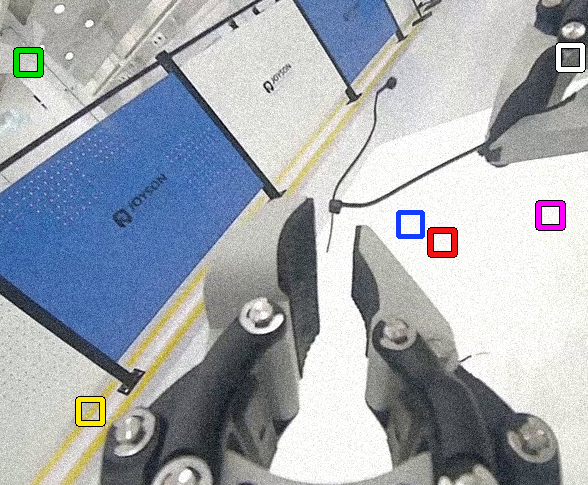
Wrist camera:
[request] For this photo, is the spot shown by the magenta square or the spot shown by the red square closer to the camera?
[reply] That's the spot shown by the magenta square.
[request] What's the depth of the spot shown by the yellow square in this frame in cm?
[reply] Depth: 169.0 cm.
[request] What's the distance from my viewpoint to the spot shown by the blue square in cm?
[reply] Its depth is about 53.8 cm.
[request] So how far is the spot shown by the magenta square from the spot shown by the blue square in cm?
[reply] They're about 17.9 cm apart.
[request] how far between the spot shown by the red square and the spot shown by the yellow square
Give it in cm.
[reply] Looks like 175.3 cm.
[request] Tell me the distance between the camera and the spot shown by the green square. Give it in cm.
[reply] It's 518.5 cm away.
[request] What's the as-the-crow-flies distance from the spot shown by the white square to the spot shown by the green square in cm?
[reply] That's roughly 663.8 cm.
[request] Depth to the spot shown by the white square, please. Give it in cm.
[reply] Depth: 14.5 cm.
